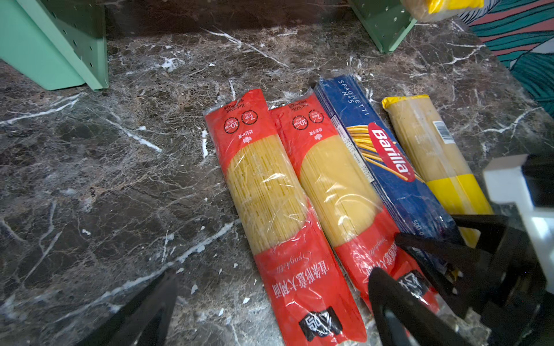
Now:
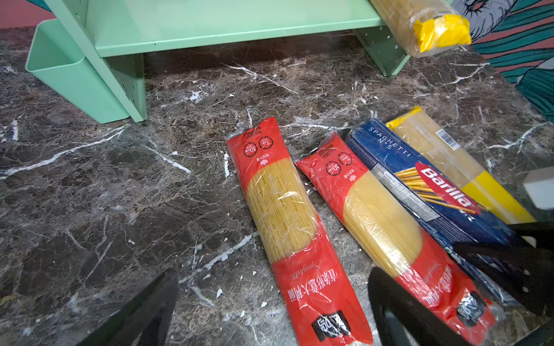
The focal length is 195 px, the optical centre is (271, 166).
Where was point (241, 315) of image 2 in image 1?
[219, 313]
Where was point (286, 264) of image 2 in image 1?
[271, 256]
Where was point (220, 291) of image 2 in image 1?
[195, 287]
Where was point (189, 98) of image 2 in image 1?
[161, 65]
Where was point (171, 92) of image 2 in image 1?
[139, 58]
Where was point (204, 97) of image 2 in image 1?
[179, 65]
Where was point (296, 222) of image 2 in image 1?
[283, 208]
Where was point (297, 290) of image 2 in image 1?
[282, 285]
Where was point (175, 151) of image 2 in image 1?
[143, 126]
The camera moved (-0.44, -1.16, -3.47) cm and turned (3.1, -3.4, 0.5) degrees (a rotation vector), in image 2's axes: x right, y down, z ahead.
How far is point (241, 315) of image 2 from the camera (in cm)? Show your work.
Match in image 1: (219, 313)
Lens distortion: small, but non-square pixels can throw off triangulation
Estimated depth ~ 22.6 cm
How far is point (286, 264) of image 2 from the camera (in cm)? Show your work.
Match in image 1: (271, 256)
Lens distortion: small, but non-square pixels can throw off triangulation
Estimated depth ~ 22.4 cm
